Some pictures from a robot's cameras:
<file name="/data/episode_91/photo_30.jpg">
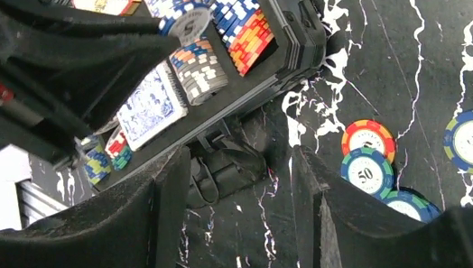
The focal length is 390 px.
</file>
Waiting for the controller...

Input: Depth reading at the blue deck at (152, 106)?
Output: 0.345 meters
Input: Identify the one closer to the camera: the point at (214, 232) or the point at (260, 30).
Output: the point at (260, 30)
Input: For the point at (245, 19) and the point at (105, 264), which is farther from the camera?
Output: the point at (245, 19)
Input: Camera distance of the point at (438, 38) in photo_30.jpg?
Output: 0.231 meters
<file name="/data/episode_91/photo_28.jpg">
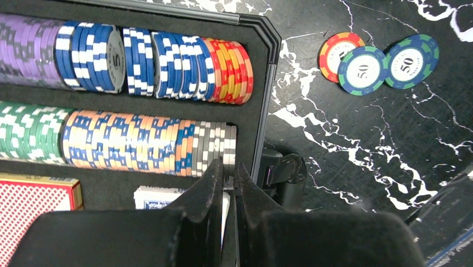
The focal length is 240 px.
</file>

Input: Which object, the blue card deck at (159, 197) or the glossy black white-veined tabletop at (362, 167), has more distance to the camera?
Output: the glossy black white-veined tabletop
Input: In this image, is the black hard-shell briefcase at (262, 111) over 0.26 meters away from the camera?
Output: nope
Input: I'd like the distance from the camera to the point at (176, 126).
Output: 0.151 meters
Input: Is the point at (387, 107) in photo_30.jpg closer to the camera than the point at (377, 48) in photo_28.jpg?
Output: nope
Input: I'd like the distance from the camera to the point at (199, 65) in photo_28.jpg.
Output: 0.136 meters
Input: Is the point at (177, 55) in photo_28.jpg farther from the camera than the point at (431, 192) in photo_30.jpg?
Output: nope
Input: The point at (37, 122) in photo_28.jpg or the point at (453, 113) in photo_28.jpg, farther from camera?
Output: the point at (453, 113) in photo_28.jpg
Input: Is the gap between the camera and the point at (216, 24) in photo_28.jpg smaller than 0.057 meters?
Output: nope
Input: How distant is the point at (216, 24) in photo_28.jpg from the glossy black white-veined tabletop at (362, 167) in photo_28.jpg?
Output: 0.193 meters
